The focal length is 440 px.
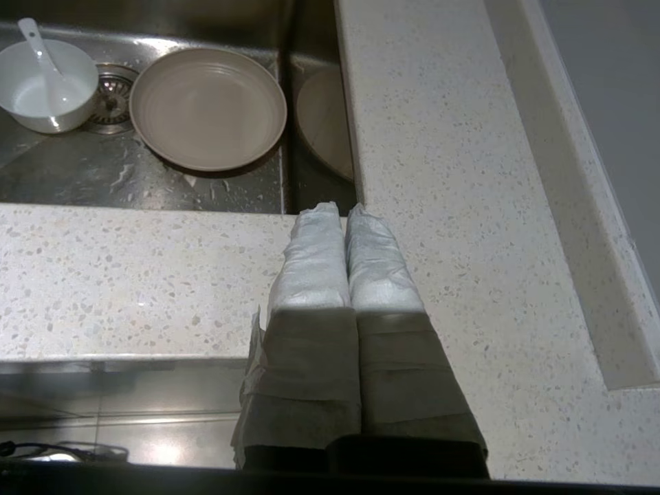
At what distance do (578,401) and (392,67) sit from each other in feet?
0.997

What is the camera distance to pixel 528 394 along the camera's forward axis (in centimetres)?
30.5

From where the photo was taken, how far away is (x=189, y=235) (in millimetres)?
289

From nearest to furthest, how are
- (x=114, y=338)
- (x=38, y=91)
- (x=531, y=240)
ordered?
1. (x=114, y=338)
2. (x=531, y=240)
3. (x=38, y=91)

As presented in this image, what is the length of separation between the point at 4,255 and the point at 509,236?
0.352 meters

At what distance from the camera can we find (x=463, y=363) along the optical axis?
0.991ft

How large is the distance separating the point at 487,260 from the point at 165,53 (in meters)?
0.496

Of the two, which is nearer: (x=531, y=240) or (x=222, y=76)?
(x=531, y=240)

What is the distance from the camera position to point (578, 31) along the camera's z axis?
390 millimetres

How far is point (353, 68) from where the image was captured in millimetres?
391

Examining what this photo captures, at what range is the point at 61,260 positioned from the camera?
0.261 meters

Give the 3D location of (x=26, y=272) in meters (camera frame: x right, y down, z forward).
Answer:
(-0.182, 0.015, 0.252)

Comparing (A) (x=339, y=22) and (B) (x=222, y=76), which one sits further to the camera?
(B) (x=222, y=76)

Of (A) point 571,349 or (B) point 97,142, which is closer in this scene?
(A) point 571,349

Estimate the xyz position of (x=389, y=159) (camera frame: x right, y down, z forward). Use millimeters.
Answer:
(47, -70, 361)

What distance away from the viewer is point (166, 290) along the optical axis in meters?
0.271

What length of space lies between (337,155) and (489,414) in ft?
0.797

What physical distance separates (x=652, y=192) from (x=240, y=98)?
477 millimetres

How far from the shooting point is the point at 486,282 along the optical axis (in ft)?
1.094

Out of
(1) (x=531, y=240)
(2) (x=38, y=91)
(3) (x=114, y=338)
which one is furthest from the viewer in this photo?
(2) (x=38, y=91)

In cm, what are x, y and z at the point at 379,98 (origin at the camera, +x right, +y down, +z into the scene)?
(4.1, -12.8, 38.5)

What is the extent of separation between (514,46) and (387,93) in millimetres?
143

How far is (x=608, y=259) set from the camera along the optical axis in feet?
1.082
